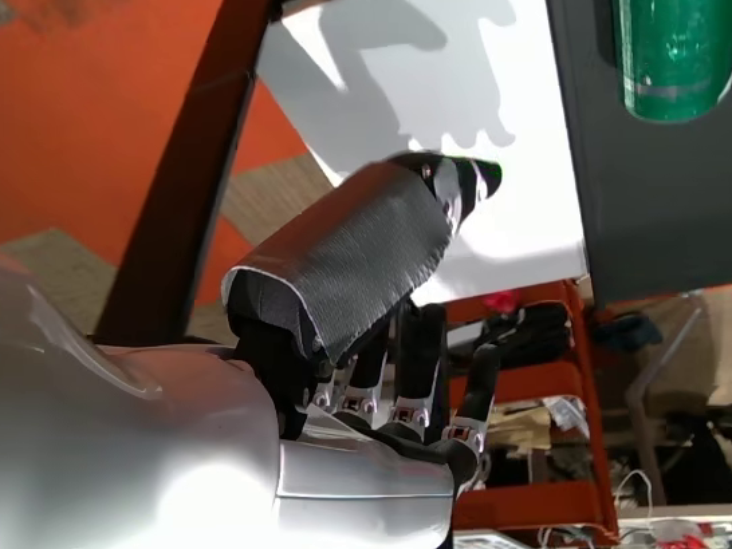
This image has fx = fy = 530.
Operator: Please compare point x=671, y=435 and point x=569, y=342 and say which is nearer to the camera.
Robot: Point x=569, y=342 is nearer.
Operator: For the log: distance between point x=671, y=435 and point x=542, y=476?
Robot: My estimate is 1.40 m.
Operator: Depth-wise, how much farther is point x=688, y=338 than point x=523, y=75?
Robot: Something like 1.45 m.
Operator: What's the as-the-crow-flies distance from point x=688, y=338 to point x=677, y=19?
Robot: About 1.80 m apart.
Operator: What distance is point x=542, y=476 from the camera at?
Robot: Its depth is about 1.50 m.
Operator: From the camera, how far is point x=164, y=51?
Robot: 1.25 m or so.
